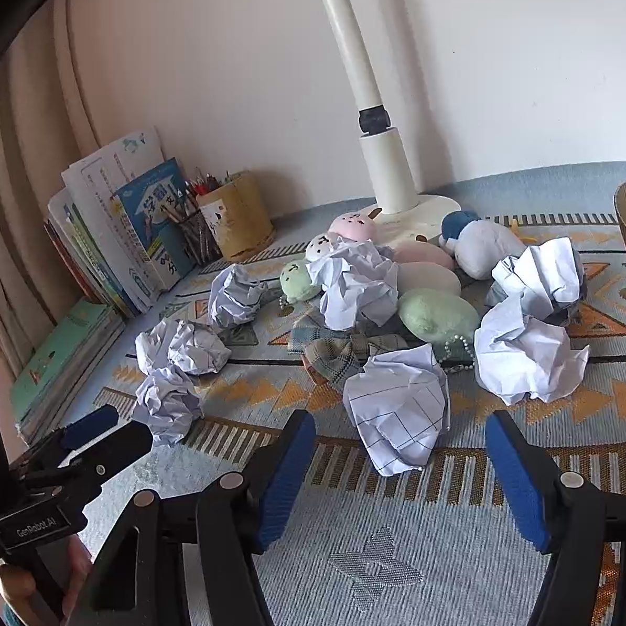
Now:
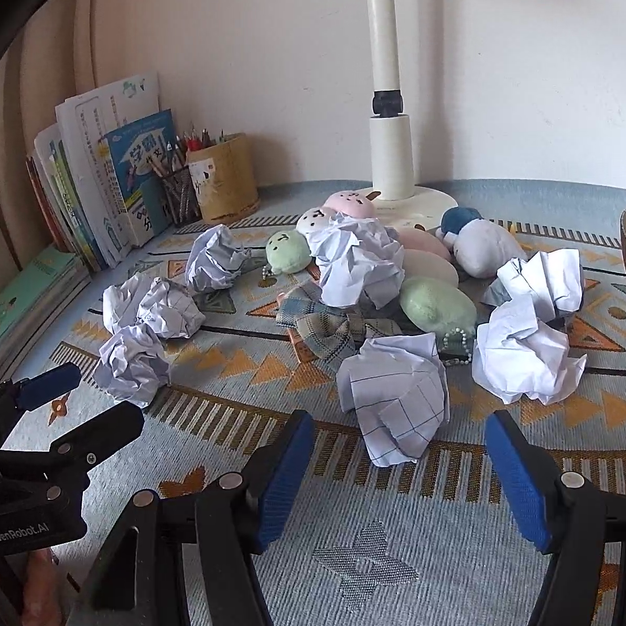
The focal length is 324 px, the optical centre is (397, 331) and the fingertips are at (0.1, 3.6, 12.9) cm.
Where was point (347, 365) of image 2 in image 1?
[349, 384]
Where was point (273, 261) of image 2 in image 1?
[288, 291]
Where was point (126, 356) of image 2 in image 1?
[159, 395]
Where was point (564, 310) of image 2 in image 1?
[563, 302]
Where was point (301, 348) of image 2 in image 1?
[313, 372]
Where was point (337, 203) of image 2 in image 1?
[341, 226]
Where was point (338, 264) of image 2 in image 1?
[332, 291]
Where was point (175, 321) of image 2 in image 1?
[203, 359]
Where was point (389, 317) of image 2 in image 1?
[394, 332]
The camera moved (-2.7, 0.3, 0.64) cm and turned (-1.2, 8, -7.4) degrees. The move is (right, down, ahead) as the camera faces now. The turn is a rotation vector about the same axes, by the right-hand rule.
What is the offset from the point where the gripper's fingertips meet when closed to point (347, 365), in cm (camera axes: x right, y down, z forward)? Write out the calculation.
Match in image 1: (349, 384)
Lens distortion: small
With the camera's turn undone = (349, 384) rotated by (1.2, -8, 7.4) degrees = (296, 369)
Shift in x = 296 - 347 = -51 px
Pixels from centre = 296 - 397 = -101 px
Depth = (focal length × move right - pixels from centre × move ahead) / shift = (324 × (-2.7) - (-101) × 0.64) / (-51) = (-874.8 - (-64.64)) / (-51) = -810.16 / (-51) = 15.9 cm
Right of the camera = (x - centre x) × depth / focal length = (347 - 397) × 15.9 / 324 = -2.5 cm
Down from the camera = (y - centre y) × depth / focal length = (365 - 331) × 15.9 / 324 = 1.7 cm
From the fingertips = (right, down, depth) - fingertips = (-2.5, 1.7, 15.9) - (0.1, 3.6, 12.9) = (-2.6, -1.9, 3.0) cm
Would the fingertips close on that exact spot? no
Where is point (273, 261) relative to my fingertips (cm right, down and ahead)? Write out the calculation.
Match in image 1: (288, 291)
Lens distortion: too large to triangulate
Depth by eye ≈ 26.4 cm
Right of the camera ≈ -10.8 cm
Down from the camera ≈ -6.2 cm
From the fingertips = (right, down, depth) - fingertips = (-10.8, -6.2, 26.4) - (0.1, 3.6, 12.9) = (-10.9, -9.8, 13.5) cm
Would the fingertips close on that exact spot? no
